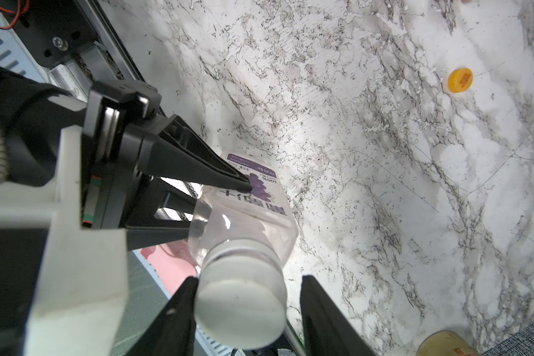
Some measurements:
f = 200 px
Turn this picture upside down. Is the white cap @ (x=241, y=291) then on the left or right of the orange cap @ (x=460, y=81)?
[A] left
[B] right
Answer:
[B]
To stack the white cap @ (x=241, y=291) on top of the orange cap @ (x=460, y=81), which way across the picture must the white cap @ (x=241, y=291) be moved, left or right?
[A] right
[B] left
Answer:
[A]
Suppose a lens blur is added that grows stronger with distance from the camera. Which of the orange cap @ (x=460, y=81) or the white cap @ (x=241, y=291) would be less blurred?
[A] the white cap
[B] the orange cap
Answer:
[A]
